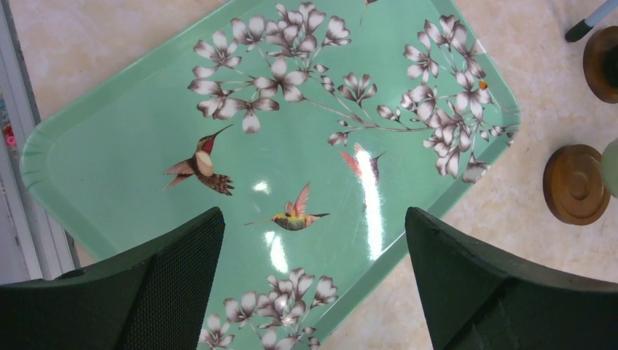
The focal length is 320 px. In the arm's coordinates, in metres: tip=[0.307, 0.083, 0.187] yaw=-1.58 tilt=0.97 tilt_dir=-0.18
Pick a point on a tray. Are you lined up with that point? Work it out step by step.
Tray: pixel (342, 146)
Where the gripper would land, going straight down: (273, 208)
Gap right in the image ≈ 0.071 m
Gap up in the image ≈ 0.065 m
Image right, in the arm's axes = (cos(yaw), sin(yaw)) = (cos(-1.58), sin(-1.58)) = (-0.009, -1.000)
Image up, in the arm's axes = (-sin(yaw), cos(yaw)) = (1.000, -0.009)
Move = gap right × image right + gap up × image up = 0.071 × (-0.009, -1.000) + 0.065 × (1.000, -0.009) = (0.064, -0.072) m
New position = tip + move = (0.307, 0.083) + (0.064, -0.072) = (0.371, 0.011) m
Distance to move = √(0.064² + (-0.072)²) = 0.096 m
Lined up (within 0.02 m)? 0.096 ≥ 0.02, so no
